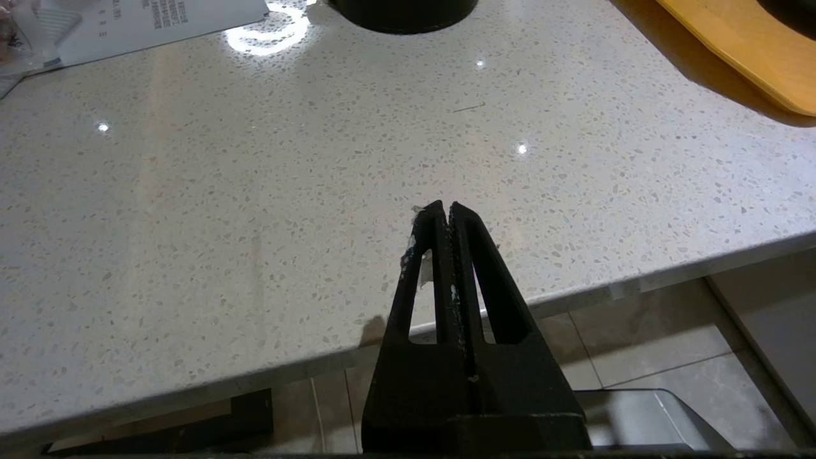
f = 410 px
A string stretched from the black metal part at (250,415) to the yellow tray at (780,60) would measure 37.8 inches.
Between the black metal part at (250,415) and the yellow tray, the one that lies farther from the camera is the black metal part.
